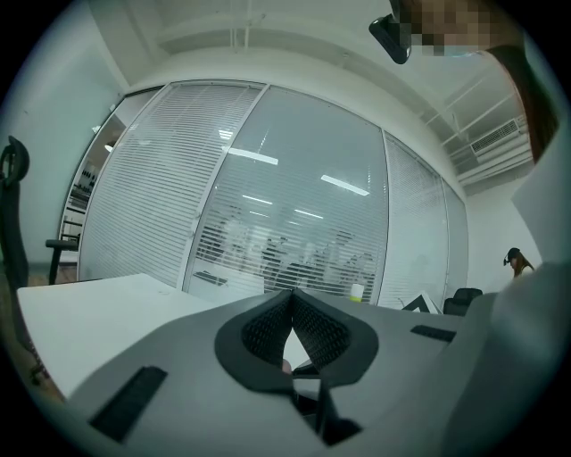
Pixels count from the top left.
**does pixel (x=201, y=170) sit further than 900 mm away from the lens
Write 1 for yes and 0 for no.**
0

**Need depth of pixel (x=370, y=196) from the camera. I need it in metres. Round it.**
0.78

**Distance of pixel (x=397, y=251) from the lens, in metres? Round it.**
0.75

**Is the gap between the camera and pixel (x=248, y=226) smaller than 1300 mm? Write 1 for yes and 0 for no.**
1

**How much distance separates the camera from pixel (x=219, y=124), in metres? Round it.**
0.69

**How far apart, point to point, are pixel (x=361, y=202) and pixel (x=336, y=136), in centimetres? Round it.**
51

